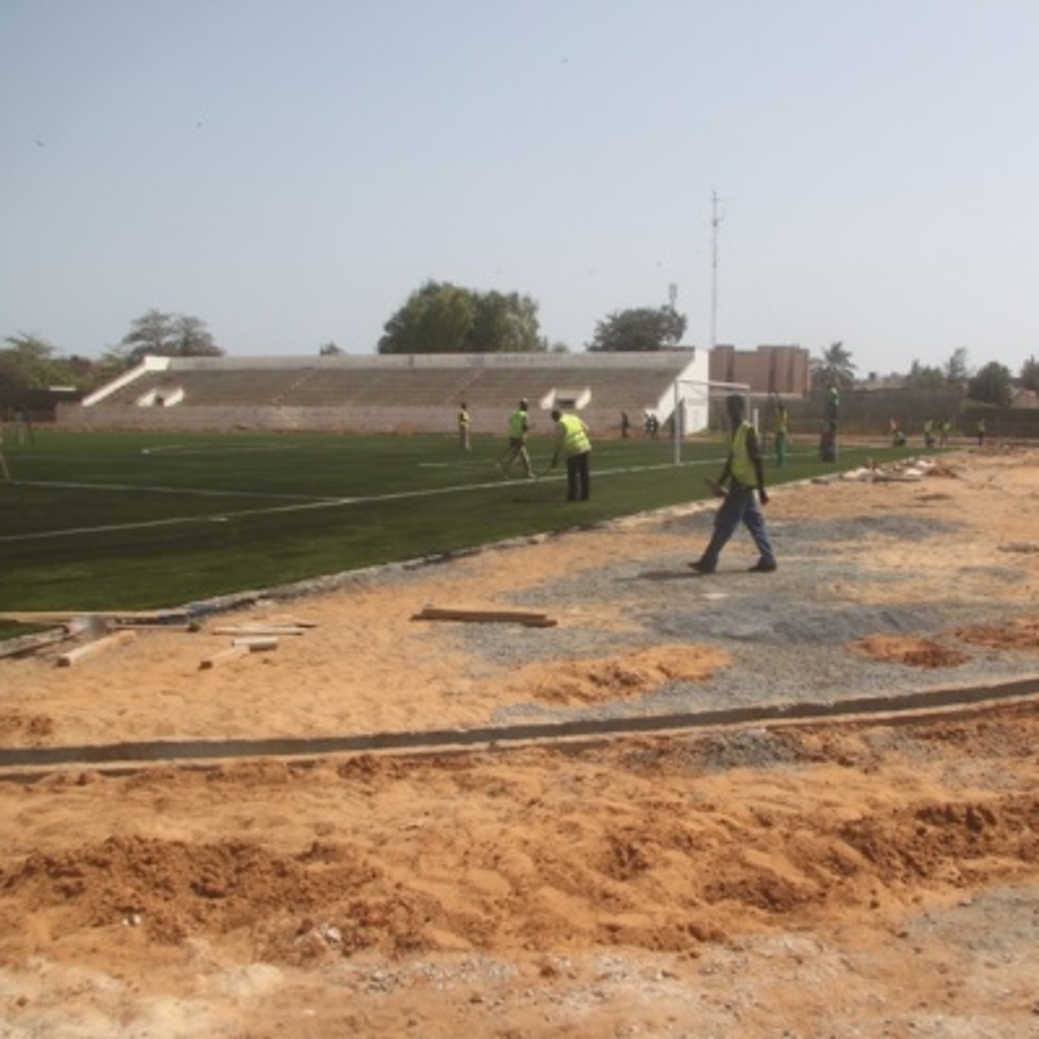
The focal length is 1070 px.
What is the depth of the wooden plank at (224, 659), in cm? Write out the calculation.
Edges: (198, 667), (249, 647)
Actual size ≈ 38.1 cm
Size in pixels = √((249 − 198)² + (667 − 647)²) = 55 px
Distance from the camera = focal length × actual size / size in pixels = 1070 × 38.1 / 55 = 741.2 cm
